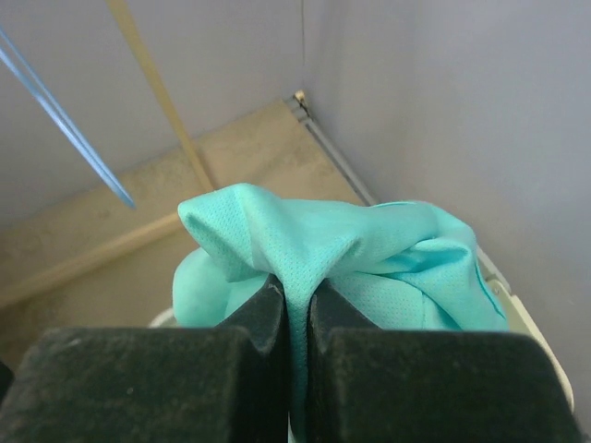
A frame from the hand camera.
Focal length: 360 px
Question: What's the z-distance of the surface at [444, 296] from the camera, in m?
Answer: 0.130

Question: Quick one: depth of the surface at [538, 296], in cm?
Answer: 41.2

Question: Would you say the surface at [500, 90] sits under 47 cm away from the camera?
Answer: Yes

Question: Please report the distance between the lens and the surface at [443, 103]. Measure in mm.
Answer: 407

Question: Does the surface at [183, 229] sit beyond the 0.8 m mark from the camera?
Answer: No

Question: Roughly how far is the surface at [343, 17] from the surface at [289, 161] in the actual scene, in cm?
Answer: 26.0

